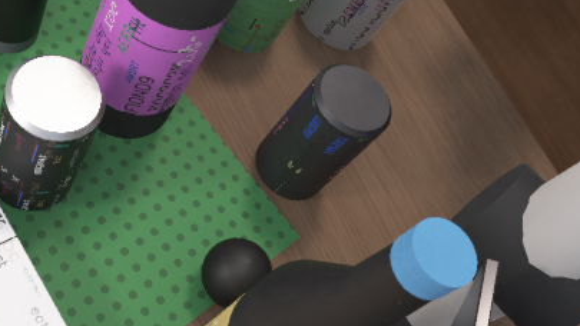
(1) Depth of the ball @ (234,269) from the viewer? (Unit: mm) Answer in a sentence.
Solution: The photo places the ball @ (234,269) at a depth of 566 mm.
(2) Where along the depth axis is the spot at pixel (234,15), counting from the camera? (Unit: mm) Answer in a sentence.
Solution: The z-distance from the camera to the spot at pixel (234,15) is 688 mm.
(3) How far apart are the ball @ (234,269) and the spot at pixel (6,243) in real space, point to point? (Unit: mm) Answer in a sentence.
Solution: The Euclidean distance from the ball @ (234,269) to the spot at pixel (6,243) measures 162 mm.
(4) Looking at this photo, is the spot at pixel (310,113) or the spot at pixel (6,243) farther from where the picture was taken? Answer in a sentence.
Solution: From the camera's viewpoint, the farther of the spot at pixel (310,113) and the spot at pixel (6,243) is the spot at pixel (310,113).
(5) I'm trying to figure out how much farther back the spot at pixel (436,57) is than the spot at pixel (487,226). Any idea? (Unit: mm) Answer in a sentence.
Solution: Along the optical axis, the spot at pixel (436,57) lies beyond the spot at pixel (487,226) by 316 mm.
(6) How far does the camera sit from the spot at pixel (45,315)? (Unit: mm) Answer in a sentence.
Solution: Judging by eye, the spot at pixel (45,315) is 504 mm from the camera.
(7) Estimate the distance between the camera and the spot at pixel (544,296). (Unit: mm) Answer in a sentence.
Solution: In camera coordinates, the spot at pixel (544,296) has a depth of 522 mm.
